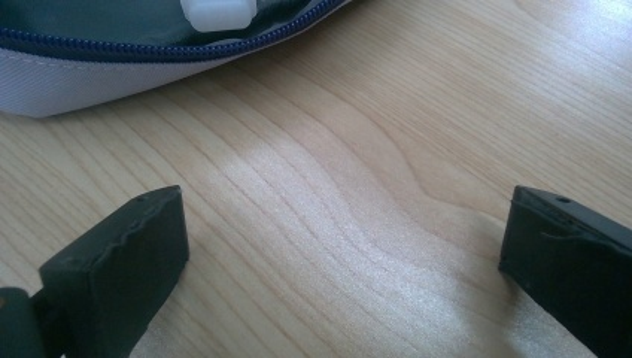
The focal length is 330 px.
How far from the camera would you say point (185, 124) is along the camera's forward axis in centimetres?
11.7

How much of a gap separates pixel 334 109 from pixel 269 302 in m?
0.070

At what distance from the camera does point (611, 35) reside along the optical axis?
0.137 m

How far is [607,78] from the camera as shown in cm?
12.6

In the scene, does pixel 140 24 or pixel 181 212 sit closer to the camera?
pixel 181 212

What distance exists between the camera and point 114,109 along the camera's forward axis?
12.1cm

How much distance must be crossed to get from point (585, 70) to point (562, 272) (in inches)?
4.11

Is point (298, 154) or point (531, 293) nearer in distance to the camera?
point (531, 293)

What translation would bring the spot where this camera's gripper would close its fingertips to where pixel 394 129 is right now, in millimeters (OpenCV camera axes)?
(19, -24, 3)

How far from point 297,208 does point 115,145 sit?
6.9cm

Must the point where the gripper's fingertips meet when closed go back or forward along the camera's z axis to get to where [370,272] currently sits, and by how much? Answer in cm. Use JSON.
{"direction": "back", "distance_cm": 1.9}

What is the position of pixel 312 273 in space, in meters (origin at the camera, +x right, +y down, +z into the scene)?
(-0.001, 0.027, 0.093)

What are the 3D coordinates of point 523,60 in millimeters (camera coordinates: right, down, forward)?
(85, -48, 131)

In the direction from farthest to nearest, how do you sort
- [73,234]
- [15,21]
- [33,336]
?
[15,21] → [73,234] → [33,336]

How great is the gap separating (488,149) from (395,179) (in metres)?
0.035

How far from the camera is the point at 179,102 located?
0.122 m

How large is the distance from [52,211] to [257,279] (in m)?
0.070

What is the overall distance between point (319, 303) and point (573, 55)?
0.141 metres

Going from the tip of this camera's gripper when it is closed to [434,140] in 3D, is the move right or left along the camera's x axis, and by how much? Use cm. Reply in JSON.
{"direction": "right", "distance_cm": 3.3}

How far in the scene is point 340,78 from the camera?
0.127 meters

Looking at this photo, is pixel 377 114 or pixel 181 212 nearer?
pixel 181 212

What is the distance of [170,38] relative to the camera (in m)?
0.123

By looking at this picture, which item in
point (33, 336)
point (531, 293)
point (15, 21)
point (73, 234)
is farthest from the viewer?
point (15, 21)

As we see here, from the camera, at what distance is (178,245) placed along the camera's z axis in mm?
79

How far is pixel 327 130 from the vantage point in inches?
4.56

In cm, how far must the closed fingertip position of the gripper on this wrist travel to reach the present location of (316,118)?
3.0

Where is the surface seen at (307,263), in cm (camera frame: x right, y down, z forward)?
(-0.2, 2.5, 9.5)
